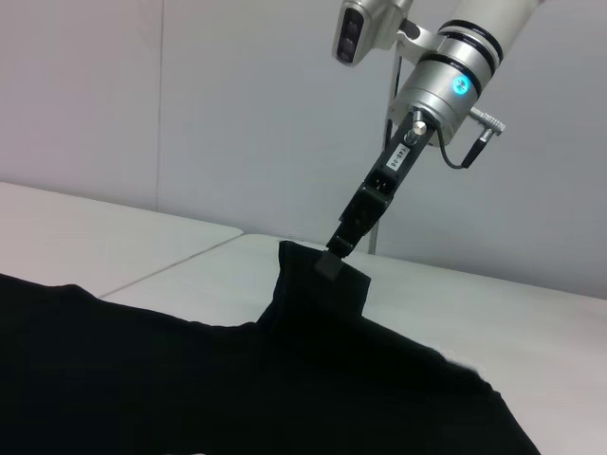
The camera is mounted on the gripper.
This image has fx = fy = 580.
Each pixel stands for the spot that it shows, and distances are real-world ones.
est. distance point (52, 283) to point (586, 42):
0.683 m
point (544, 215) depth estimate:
0.771 m
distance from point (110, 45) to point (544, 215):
0.702 m
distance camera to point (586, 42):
0.714 m
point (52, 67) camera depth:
0.976 m
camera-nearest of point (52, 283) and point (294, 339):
point (294, 339)
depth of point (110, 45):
0.931 m
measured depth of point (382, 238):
0.846 m
